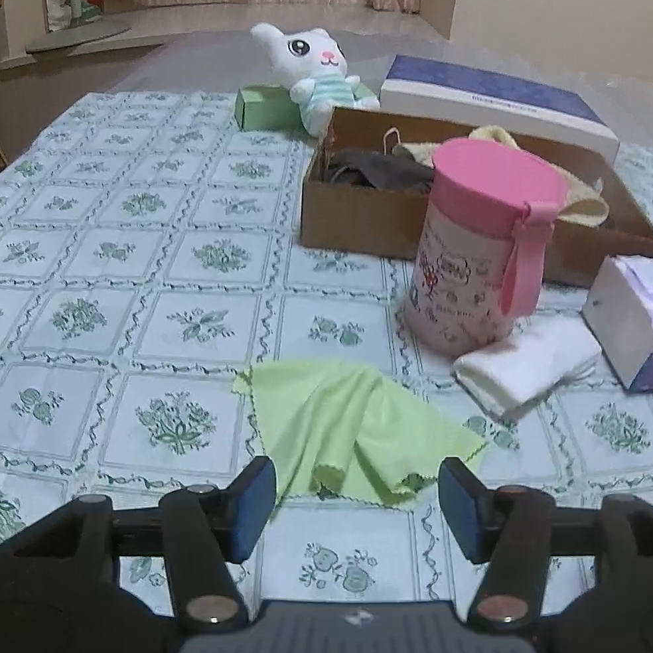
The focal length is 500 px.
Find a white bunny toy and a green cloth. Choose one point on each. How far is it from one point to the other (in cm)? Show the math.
White bunny toy: at (311, 69), depth ≈ 54.9 cm
Green cloth: at (354, 427), depth ≈ 28.7 cm
Gap across the image ≈ 39.8 cm
Depth gap = 54.9 - 28.7 = 26.2 cm
Total distance = √(gap across the image² + depth gap²) = √(39.8² + 26.2²) = 47.6 cm
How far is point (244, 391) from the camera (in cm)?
31.1
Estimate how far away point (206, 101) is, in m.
0.680
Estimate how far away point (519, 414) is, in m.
0.323
